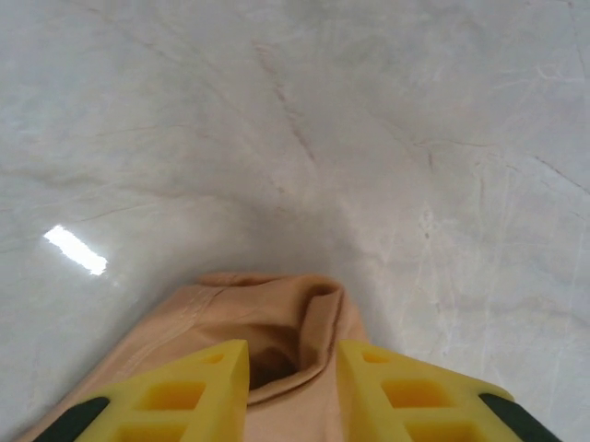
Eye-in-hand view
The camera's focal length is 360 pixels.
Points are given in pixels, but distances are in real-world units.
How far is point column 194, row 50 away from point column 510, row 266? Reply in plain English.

approx 13.7 cm

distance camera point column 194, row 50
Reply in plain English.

10.1 cm from the camera.

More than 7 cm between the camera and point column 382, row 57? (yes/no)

yes

